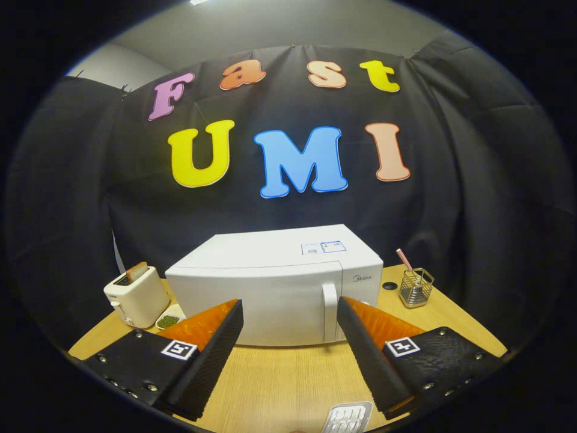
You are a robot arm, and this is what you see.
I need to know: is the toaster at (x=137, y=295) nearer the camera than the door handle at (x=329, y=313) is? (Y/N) N
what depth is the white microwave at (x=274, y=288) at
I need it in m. Estimated at 0.289 meters.
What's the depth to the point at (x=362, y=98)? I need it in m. 0.689 meters, roughly.
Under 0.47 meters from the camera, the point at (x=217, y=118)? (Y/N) N
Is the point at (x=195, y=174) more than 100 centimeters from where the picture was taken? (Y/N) N
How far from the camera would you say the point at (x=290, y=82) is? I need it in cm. About 68.4 centimeters.
